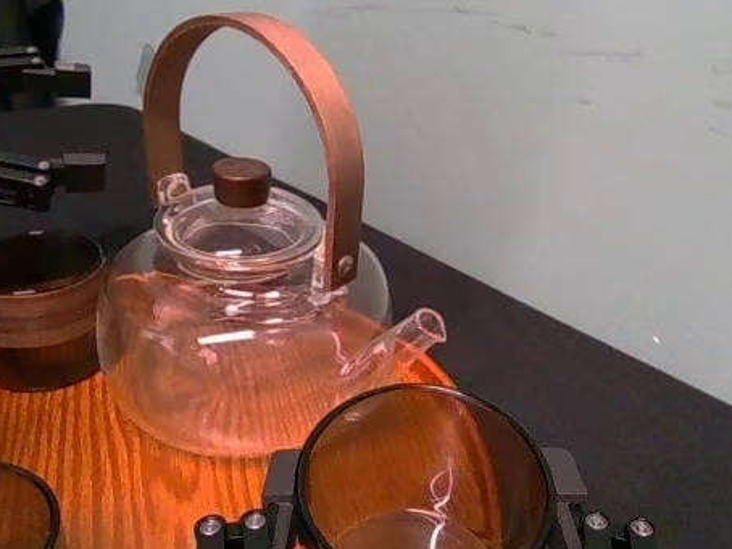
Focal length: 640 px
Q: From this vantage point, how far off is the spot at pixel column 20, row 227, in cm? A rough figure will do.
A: 50 cm
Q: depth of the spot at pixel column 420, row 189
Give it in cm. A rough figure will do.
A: 50 cm
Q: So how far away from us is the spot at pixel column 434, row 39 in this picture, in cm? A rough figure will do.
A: 45 cm
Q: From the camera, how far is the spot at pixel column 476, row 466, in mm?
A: 187 mm
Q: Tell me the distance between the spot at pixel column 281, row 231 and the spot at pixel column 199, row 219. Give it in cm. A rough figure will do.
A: 4 cm
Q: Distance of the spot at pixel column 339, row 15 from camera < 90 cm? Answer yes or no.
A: yes
